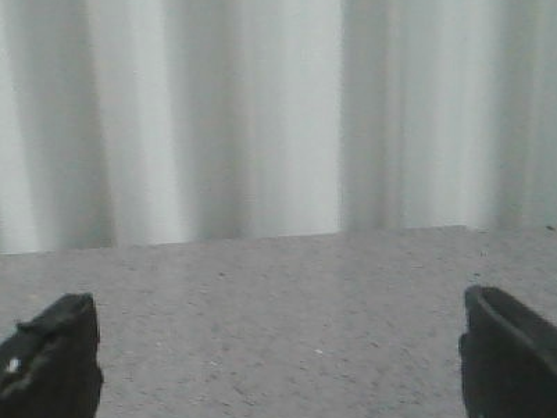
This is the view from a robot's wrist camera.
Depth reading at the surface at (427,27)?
The distance from the camera to the surface at (427,27) is 25.1 inches.

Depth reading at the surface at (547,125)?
The distance from the camera to the surface at (547,125) is 26.4 inches.

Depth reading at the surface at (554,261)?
The distance from the camera to the surface at (554,261) is 24.3 inches.

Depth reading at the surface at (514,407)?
The distance from the camera to the surface at (514,407) is 3.8 inches.

